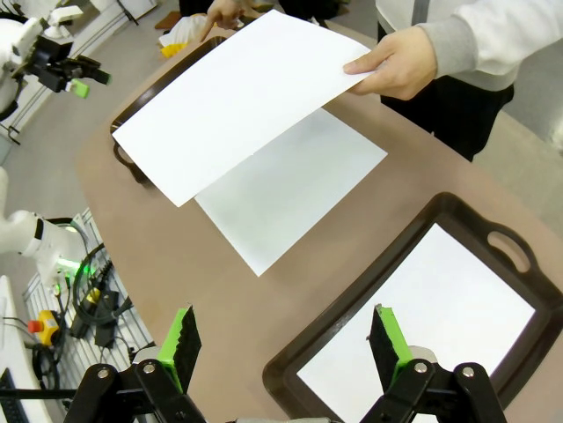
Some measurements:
So how far away from us is the surface at (x=83, y=322) in this picture (centimetres)? Tell me briefly.
Answer: About 69.9 cm from the camera.
How far is the surface at (x=380, y=188) from where the picture was taken (centimetres)? Tell me briefly.
Answer: Close to 49.1 cm.
If you measured straight from the surface at (x=273, y=376) to the surface at (x=456, y=297) with a ruler, what would you get (centimetres)? Tell me briefly.
Answer: 28.0 cm or so.
What's the distance to the surface at (x=523, y=139) from the camera position (centimetres)? Answer in a sentence.
Answer: I'd say 129.8 cm.
Give me the depth of the surface at (x=244, y=98). Answer in centimetres. Tell me briefly.
Answer: Estimated at 36.2 cm.
Am I right that the surface at (x=273, y=376) is closer to the camera than the surface at (x=391, y=398), or not? True or false?
Answer: False
What depth does the camera see the surface at (x=456, y=297) at (centimetres)? Answer in a sentence.
Answer: It's roughly 39.2 cm from the lens.
